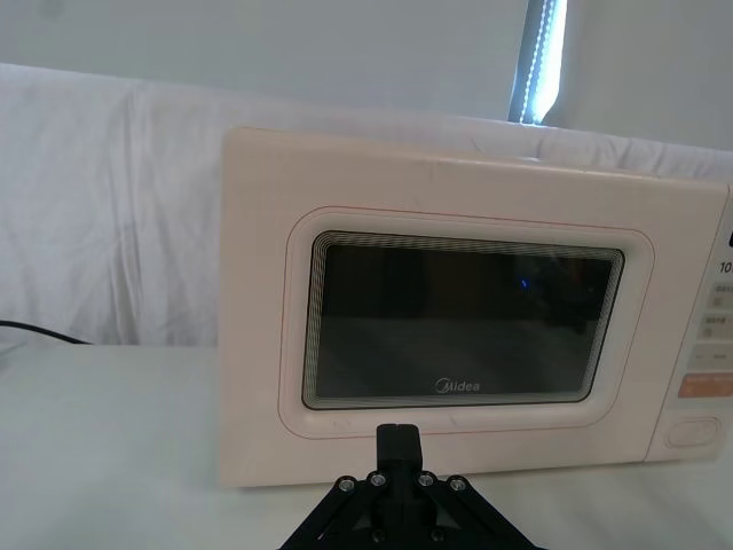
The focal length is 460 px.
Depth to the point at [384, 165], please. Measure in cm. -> 26.8 cm
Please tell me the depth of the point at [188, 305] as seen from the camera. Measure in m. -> 0.606 m
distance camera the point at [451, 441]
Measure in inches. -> 13.4 in
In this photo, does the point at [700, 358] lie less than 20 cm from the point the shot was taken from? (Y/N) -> N
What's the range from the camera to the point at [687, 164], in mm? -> 696 mm
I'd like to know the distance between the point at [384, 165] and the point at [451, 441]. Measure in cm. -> 21.1 cm
